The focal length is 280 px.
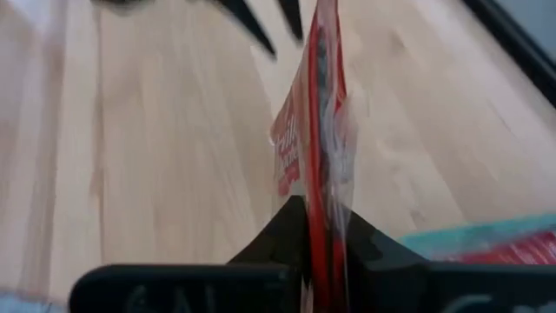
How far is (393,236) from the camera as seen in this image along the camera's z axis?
0.254m

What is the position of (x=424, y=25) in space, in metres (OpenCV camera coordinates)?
(0.190, -0.173, 0.366)

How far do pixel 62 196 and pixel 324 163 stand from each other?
0.995 feet

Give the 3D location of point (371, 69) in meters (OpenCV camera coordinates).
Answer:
(0.110, -0.105, 0.336)

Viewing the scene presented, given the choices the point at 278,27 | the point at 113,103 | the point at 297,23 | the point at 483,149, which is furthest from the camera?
the point at 278,27

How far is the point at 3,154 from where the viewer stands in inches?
11.82

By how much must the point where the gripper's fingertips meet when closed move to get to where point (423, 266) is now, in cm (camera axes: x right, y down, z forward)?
(0.9, -0.4, -7.1)

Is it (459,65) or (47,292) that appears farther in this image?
(459,65)

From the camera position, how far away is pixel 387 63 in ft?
1.115

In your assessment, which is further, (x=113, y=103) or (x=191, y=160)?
(x=113, y=103)

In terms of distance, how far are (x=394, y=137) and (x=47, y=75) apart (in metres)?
0.423

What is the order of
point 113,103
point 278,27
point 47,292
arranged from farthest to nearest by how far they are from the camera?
1. point 278,27
2. point 113,103
3. point 47,292

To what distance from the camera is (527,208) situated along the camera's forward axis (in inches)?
10.26

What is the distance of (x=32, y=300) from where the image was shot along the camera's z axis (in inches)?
9.24

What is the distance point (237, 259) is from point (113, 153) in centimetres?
29.2

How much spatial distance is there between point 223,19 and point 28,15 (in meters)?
0.279

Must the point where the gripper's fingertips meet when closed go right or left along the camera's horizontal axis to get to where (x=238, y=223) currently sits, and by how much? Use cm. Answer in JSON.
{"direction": "left", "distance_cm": 4.9}

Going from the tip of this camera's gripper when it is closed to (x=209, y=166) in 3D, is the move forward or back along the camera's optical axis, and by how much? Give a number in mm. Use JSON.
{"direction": "forward", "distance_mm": 179}

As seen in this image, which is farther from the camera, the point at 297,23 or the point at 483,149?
the point at 483,149

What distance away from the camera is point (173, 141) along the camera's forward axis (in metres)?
0.302

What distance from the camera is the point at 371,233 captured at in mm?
73

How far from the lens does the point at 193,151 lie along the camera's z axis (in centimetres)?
29.6

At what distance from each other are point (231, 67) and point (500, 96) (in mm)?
314

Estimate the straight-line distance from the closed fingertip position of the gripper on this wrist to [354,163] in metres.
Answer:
0.188

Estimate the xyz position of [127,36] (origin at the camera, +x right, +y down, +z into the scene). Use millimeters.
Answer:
(-204, -161, 371)

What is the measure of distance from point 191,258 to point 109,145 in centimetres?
15.6

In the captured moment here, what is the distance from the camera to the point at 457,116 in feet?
1.001
